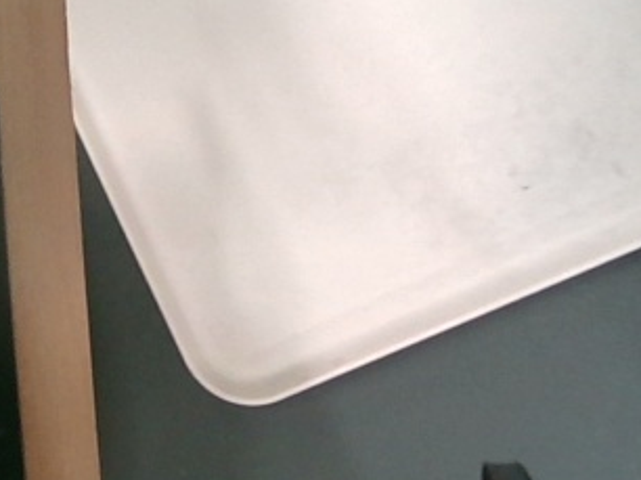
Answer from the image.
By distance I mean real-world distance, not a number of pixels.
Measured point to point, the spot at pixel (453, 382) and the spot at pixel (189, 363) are 5.1 inches apart.
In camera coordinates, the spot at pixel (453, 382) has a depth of 15.3 inches.
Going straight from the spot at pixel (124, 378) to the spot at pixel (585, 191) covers 9.6 inches.
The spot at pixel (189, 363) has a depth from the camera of 16.1 inches.
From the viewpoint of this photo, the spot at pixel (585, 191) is 14.5 inches away.
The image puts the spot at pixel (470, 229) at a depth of 14.9 inches.
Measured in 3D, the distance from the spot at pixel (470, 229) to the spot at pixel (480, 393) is 3.0 inches.
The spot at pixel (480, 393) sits 15.2 inches from the camera.
